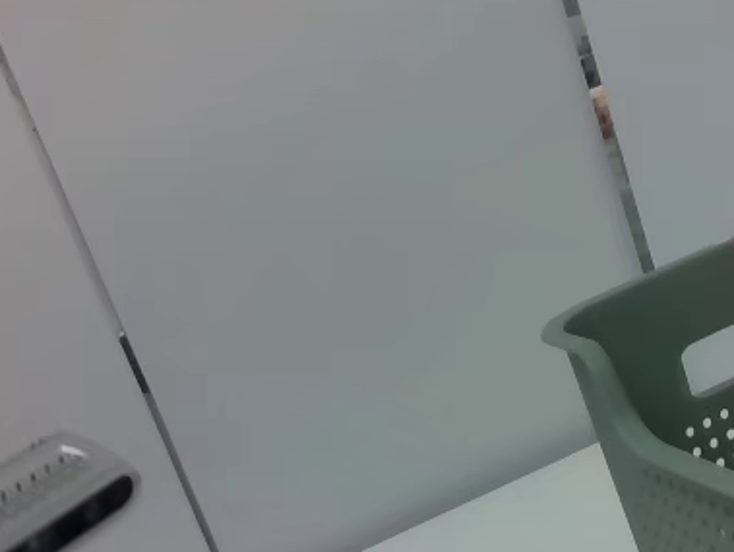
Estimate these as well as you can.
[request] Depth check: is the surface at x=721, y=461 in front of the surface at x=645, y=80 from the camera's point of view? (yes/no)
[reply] Yes
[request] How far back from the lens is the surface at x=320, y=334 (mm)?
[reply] 877 mm
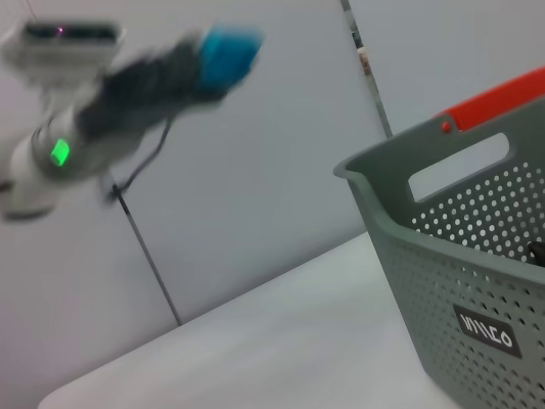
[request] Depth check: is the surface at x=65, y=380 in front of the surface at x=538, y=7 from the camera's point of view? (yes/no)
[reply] No
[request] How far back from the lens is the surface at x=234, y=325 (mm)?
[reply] 782 mm
